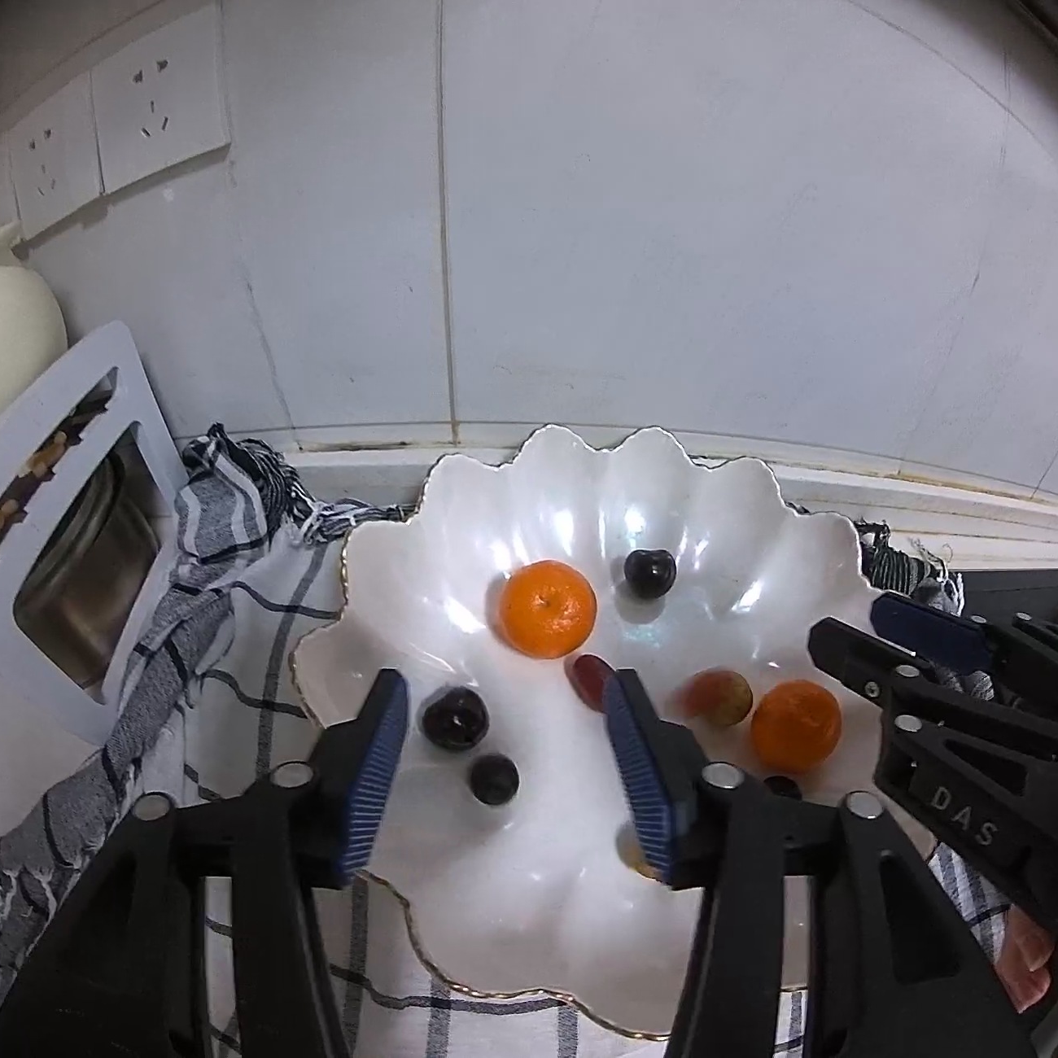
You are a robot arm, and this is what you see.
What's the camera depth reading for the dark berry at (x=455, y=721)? 20.1 cm.
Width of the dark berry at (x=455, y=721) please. About 2.8 cm across.
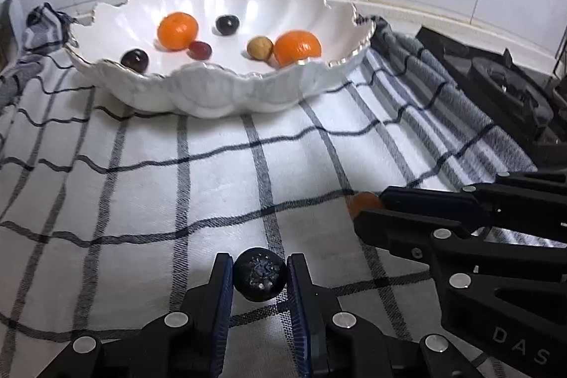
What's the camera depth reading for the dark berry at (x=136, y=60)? 25.8 cm.
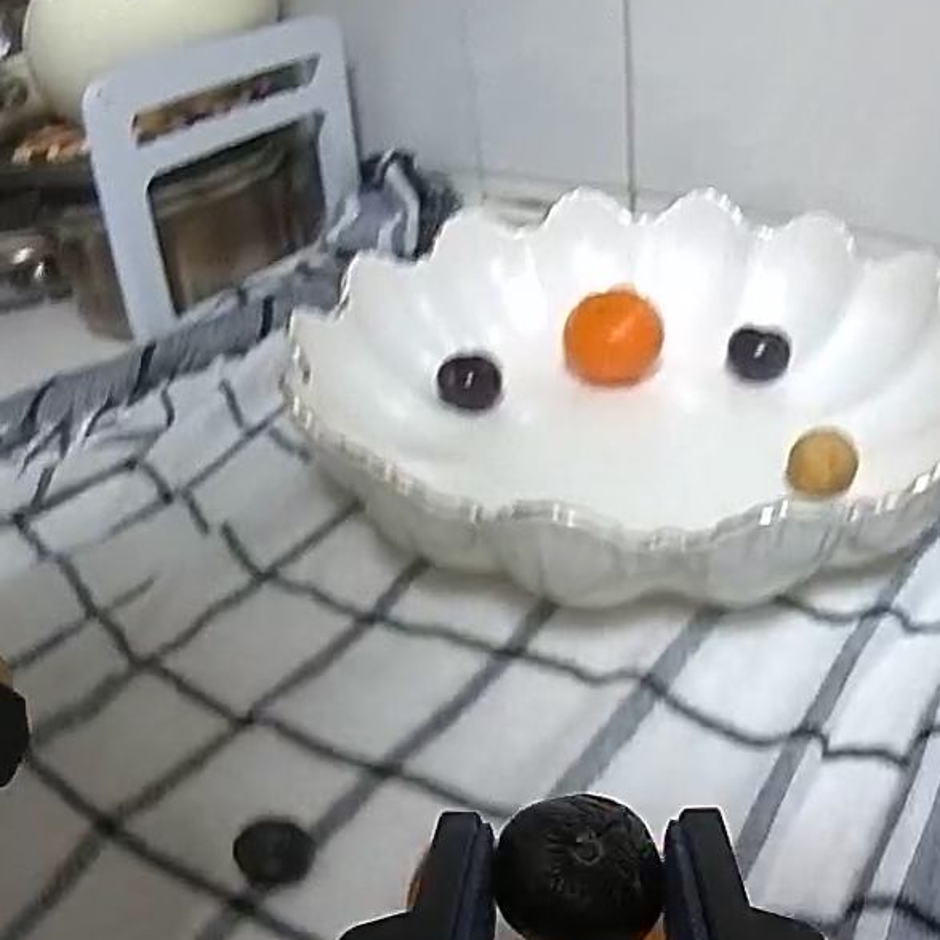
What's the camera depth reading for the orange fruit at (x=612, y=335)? 42.6 cm.
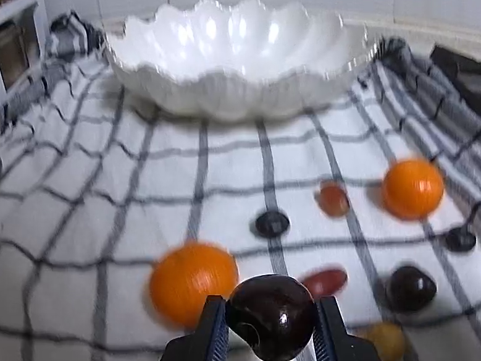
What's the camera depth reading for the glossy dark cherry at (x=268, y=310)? 11.1 cm.
